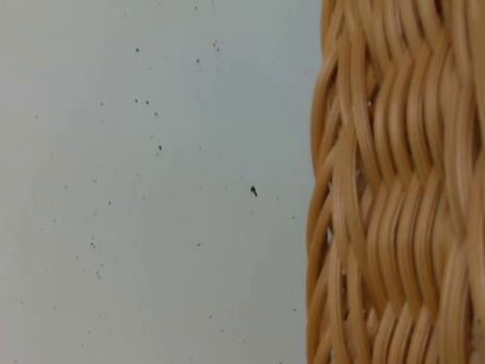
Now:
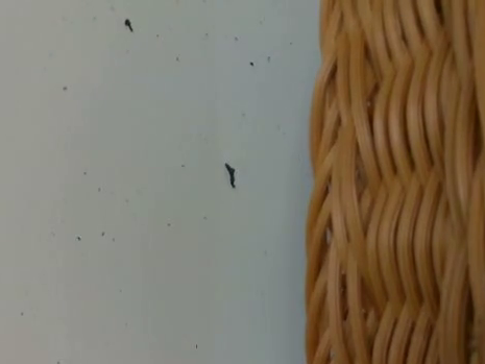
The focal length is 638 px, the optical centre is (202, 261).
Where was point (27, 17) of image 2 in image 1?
[175, 187]
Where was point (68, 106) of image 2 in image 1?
[203, 260]
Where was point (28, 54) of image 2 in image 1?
[174, 218]
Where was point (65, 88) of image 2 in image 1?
[201, 244]
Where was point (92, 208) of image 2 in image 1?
[217, 348]
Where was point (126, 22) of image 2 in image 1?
[255, 189]
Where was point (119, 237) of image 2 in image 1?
out of view
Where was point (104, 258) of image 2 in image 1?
out of view
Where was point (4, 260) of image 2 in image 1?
out of view
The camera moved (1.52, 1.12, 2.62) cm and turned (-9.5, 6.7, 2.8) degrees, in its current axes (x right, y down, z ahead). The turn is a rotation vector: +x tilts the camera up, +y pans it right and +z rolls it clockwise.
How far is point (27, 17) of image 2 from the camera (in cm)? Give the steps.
In image 1: (175, 187)
Lens distortion: small
Corrected for the turn = (175, 187) rotated by (9.5, -6.7, -2.8) degrees = (91, 78)
Shift in x = 91 - 27 = 64 px
Pixels from centre = 91 - 202 = -111 px
Depth = (focal length × move right - pixels from centre × move ahead) / shift = (638 × 1.52 - (-111) × 2.62) / 64 = (969.76 - (-290.82)) / 64 = 1260.58 / 64 = 19.7 cm
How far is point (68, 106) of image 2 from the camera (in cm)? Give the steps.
In image 1: (203, 260)
Lens distortion: small
Corrected for the turn = (203, 260) rotated by (9.5, -6.7, -2.8) degrees = (125, 155)
Shift in x = 125 - 68 = 57 px
Pixels from centre = 125 - 202 = -77 px
Depth = (focal length × move right - pixels from centre × move ahead) / shift = (638 × 1.52 - (-77) × 2.62) / 57 = (969.76 - (-201.74)) / 57 = 1171.5 / 57 = 20.6 cm
